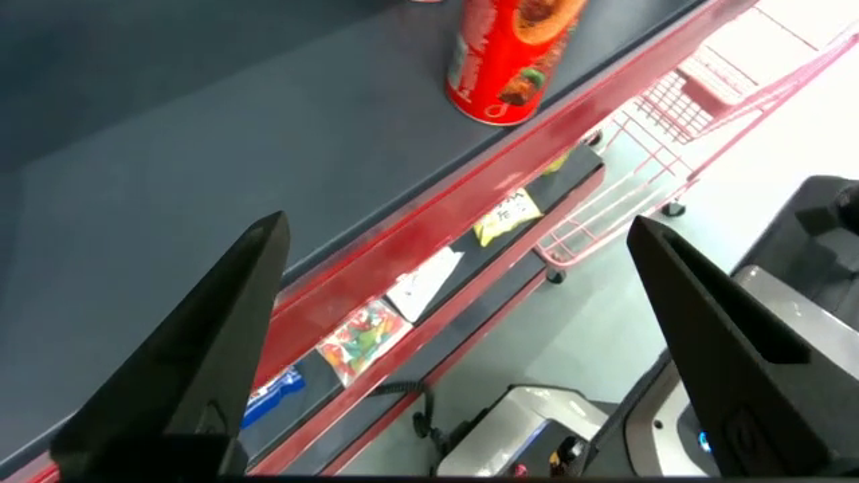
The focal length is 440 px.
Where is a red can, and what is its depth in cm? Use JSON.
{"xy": [514, 34], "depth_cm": 23.8}
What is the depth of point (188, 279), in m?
0.215
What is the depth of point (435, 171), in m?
0.263
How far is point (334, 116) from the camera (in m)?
0.276
